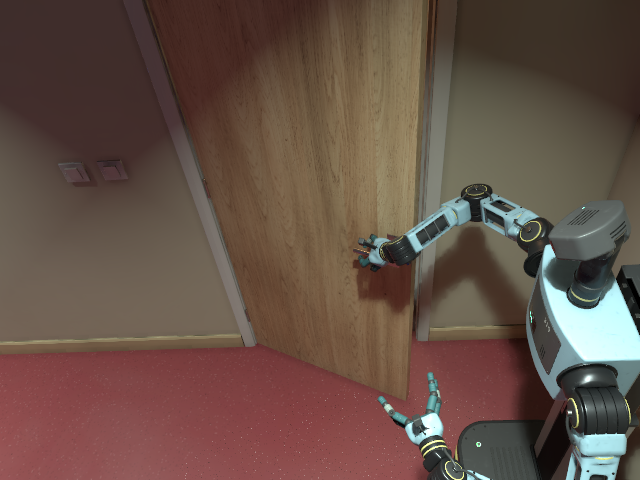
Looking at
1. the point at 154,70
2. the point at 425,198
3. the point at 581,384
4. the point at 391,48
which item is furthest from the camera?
the point at 425,198

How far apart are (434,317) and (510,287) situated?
1.230 ft

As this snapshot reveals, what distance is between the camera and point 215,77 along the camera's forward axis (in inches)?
64.24

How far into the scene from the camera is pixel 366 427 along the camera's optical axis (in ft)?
8.114

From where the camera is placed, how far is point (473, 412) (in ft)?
8.117

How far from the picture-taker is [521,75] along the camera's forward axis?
1684mm

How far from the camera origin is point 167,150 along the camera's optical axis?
192.3cm

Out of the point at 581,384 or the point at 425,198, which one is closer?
the point at 581,384

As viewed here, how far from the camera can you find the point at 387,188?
1634mm

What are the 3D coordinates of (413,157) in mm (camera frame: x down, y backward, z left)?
(-220, -1508, -250)

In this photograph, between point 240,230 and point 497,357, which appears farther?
point 497,357

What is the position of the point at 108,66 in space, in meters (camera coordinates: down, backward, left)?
(-0.520, -1.692, 0.634)

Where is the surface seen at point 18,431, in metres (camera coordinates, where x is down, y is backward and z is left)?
(0.887, -2.615, 1.397)

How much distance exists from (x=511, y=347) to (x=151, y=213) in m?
1.744

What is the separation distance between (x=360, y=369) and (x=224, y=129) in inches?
50.19

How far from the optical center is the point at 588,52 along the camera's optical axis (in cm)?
162.5

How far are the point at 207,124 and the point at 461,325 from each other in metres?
1.544

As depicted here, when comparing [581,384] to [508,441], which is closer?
[581,384]

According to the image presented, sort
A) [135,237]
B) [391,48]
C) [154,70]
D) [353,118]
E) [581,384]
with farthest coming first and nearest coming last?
[135,237], [154,70], [353,118], [391,48], [581,384]

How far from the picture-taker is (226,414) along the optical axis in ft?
8.451

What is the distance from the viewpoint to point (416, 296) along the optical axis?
2572 mm

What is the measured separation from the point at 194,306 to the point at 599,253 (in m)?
1.900

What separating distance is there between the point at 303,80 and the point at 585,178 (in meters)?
1.105
